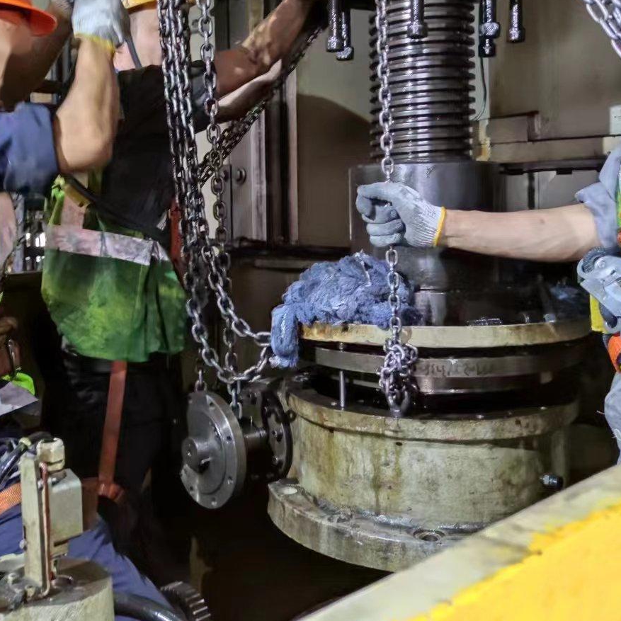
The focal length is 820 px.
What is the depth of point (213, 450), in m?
2.070
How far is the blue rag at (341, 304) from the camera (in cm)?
198.3
